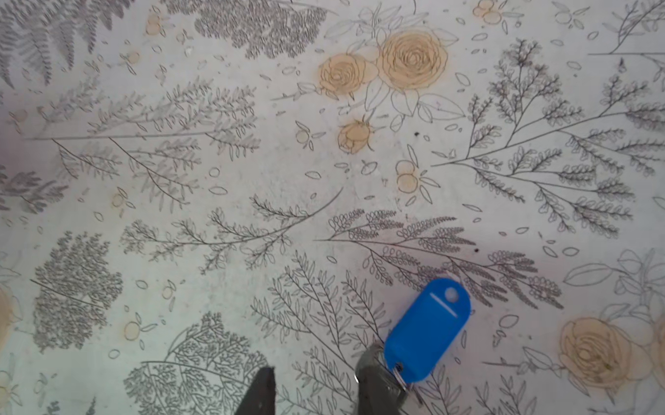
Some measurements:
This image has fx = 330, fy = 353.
The table seen at (208,142) — depth? Answer in cm.
Answer:
19.5 cm
What's the camera depth reading for the point at (283,59)? Answer in cm.
Answer:
20.4 cm
Which lies at a shorter distance from the camera: the point at (475,337) or the point at (185,232)?
Answer:
the point at (475,337)
How far off is the table seen at (208,142) from the point at (330,208)? Answer in cm.
Answer:
8.5 cm
How far does the point at (330,208) lie from the point of view of this shot? Answer in cm.
Answer:
17.7 cm
